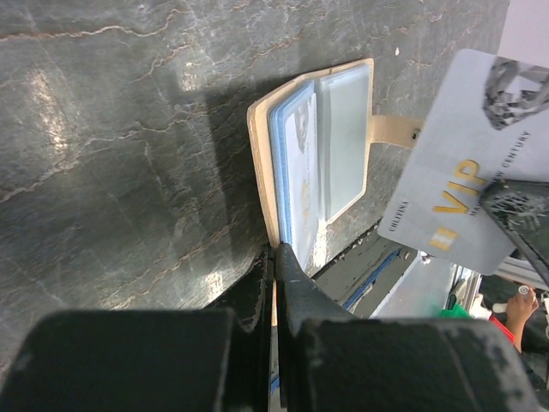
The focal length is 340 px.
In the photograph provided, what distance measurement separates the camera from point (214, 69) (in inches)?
5.33

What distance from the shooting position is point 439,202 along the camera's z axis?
0.143 metres

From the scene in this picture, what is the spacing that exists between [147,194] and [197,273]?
4.9 cm

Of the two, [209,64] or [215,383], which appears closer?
[215,383]

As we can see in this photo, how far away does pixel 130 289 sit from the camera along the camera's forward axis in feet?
0.432

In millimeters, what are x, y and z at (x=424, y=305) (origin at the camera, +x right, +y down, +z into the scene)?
(271, 185, 626)

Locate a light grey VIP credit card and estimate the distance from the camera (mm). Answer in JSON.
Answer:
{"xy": [459, 184], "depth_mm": 136}

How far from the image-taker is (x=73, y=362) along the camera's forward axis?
3.1 cm

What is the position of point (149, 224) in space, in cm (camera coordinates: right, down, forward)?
(-5.1, 0.7, 13.1)

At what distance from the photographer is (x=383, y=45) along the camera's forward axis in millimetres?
245

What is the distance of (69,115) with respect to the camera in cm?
10.0

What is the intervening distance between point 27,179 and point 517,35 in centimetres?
75.6

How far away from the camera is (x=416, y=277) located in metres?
0.512

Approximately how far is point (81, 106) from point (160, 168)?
3.5cm

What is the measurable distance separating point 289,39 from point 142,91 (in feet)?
0.276

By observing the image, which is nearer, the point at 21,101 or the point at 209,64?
the point at 21,101

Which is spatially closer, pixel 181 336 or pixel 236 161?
pixel 181 336

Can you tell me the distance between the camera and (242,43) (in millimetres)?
143
